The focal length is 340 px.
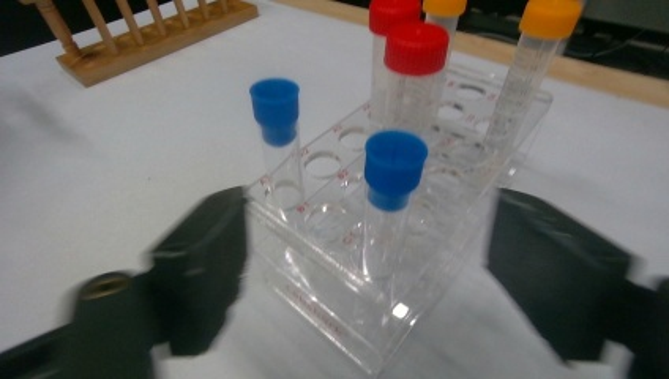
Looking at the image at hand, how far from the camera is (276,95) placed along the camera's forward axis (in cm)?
11.1

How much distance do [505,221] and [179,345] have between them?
0.258ft

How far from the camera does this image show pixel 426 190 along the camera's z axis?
0.467ft

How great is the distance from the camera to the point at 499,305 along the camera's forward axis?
0.18m

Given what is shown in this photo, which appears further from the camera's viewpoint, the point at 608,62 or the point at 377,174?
the point at 608,62

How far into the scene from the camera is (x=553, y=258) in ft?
0.23

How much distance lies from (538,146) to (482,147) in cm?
13.7

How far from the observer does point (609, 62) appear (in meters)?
1.45

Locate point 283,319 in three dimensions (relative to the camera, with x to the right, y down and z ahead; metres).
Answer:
(-0.026, 0.068, 0.179)

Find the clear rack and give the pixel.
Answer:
(324, 253)

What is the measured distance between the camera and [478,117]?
0.570 ft

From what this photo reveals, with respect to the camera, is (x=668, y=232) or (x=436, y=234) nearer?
(x=436, y=234)

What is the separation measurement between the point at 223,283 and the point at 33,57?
20.42 inches

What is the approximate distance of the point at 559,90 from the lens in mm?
311

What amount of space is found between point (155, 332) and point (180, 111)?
297mm

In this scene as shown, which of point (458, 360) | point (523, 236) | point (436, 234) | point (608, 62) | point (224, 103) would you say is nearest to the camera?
point (523, 236)

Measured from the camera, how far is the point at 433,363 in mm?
162

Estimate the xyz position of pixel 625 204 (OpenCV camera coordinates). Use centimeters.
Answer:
(18.8, 0.9, 21.9)
